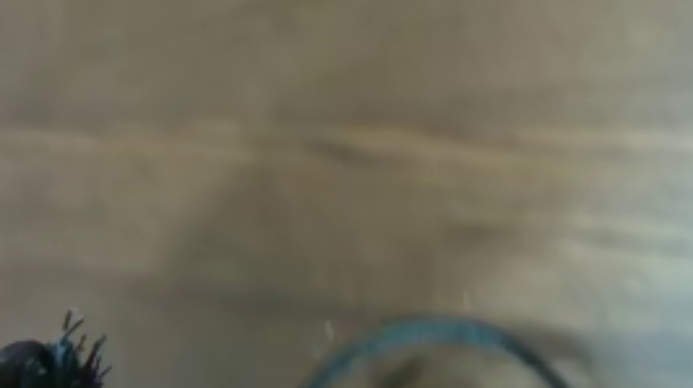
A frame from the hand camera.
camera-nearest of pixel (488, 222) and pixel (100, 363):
pixel (488, 222)
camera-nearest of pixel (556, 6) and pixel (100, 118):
pixel (556, 6)
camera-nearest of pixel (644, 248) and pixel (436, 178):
pixel (644, 248)
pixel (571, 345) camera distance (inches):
12
